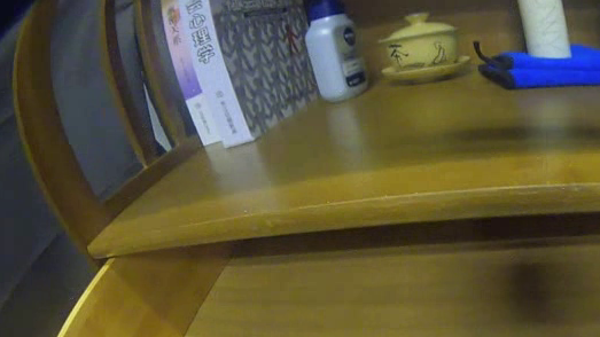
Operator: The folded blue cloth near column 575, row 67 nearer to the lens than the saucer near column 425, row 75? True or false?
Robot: true
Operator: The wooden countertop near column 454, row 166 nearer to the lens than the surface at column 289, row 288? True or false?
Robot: true
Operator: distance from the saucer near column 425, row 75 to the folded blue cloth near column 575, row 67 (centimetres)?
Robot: approximately 13.2 cm
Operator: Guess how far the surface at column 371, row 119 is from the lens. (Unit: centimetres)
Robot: approximately 26.1 cm
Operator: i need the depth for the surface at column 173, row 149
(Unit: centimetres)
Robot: approximately 36.3 cm
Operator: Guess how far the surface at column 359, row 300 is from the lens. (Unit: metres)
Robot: approximately 0.234 m
